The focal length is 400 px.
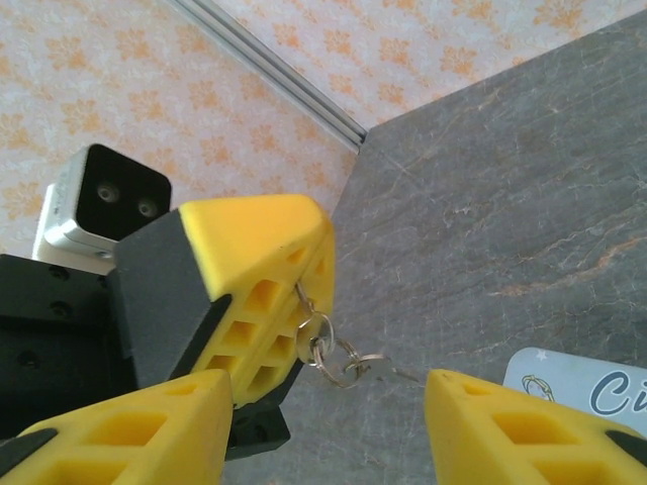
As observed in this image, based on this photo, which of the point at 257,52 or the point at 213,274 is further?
the point at 257,52

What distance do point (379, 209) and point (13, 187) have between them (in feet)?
1.670

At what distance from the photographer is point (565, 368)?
21.6 centimetres

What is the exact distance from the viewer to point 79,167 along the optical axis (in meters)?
0.157

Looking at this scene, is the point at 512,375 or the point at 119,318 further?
the point at 512,375

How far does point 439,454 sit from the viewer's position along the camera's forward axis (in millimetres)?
84

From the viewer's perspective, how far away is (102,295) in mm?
134

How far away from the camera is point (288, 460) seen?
0.476 meters

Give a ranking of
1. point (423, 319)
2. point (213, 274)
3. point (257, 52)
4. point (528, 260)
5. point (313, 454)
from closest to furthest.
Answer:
point (213, 274)
point (528, 260)
point (423, 319)
point (313, 454)
point (257, 52)

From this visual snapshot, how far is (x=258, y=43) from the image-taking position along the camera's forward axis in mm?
691

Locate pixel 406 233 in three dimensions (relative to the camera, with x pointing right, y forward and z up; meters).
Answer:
(0.102, 0.510, 0.007)

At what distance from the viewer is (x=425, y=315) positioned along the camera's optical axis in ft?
1.374

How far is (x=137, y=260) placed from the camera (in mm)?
118

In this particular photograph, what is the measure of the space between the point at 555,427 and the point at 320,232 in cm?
7.0

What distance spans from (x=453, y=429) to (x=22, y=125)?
26.44 inches

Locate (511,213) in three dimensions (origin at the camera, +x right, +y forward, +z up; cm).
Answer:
(18.4, 39.4, 2.6)

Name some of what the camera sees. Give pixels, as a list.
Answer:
- tiny key (354,354)

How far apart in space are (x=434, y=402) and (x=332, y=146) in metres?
0.748
